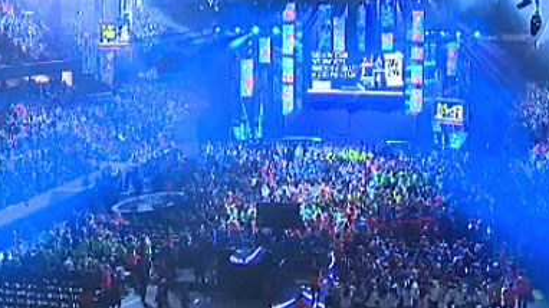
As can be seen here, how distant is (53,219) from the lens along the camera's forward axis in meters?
26.5

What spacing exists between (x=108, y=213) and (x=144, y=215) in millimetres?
1337

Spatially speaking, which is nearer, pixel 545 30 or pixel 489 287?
pixel 489 287

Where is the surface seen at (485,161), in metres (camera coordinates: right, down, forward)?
(8.27, 0.31, 33.03)

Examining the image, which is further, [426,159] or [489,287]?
[426,159]

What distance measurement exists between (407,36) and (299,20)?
5424mm

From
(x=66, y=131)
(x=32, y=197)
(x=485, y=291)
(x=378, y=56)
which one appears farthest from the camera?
(x=378, y=56)

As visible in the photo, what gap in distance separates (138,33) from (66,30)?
5788 mm

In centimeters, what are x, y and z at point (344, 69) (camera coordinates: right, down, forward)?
(342, -412, 4148)

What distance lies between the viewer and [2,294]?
17610 mm

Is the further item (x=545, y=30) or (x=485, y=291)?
(x=545, y=30)

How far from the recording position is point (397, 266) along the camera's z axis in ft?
58.8

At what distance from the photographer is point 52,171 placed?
30.2m

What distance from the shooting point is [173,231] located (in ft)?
75.0

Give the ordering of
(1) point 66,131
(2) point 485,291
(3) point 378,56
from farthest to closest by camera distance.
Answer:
(3) point 378,56
(1) point 66,131
(2) point 485,291

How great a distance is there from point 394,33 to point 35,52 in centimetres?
1705

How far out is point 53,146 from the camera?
106 ft

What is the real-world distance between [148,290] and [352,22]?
24.8 metres

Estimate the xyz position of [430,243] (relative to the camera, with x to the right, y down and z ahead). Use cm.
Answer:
(379, 218, 2051)

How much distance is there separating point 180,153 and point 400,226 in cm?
1443

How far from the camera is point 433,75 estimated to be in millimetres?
40940

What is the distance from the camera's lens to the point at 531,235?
70.8 ft

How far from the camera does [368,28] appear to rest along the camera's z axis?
4265cm
